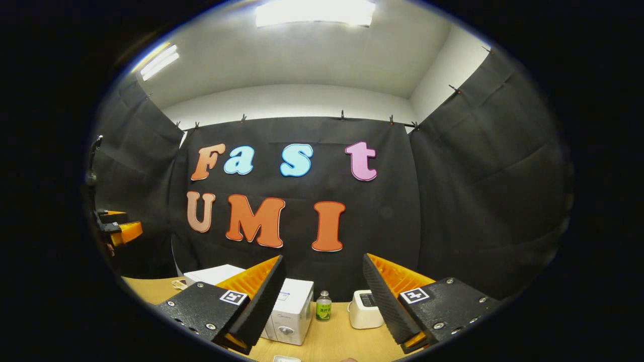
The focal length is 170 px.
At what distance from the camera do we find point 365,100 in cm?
157.2

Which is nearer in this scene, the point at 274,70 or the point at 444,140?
the point at 444,140

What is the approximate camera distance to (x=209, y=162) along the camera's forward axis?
851mm

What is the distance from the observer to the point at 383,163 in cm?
88.9

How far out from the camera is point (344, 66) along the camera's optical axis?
1317 mm

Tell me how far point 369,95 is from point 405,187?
4.805ft

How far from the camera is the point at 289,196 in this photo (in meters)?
0.830

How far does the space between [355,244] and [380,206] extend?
0.259 metres

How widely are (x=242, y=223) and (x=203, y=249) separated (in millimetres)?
380

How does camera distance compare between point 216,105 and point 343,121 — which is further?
point 216,105

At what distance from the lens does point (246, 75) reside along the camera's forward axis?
1383 millimetres

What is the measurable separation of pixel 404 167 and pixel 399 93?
4.852 ft

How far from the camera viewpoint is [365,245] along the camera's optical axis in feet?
2.476

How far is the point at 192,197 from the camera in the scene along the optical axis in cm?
77.4

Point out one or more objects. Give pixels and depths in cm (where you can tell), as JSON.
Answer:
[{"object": "small green-labelled bottle", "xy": [323, 306]}, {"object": "microwave oven", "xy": [292, 314]}, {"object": "bench", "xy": [332, 342]}, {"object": "white appliance", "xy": [363, 310]}, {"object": "flat white box", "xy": [211, 274], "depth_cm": 40.2}]

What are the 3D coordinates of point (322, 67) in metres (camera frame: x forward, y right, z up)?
(1.367, -0.002, 1.534)

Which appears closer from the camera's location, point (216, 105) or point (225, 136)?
point (225, 136)

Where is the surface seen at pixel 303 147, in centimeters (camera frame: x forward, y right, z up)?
(91.8, -11.7, 25.0)
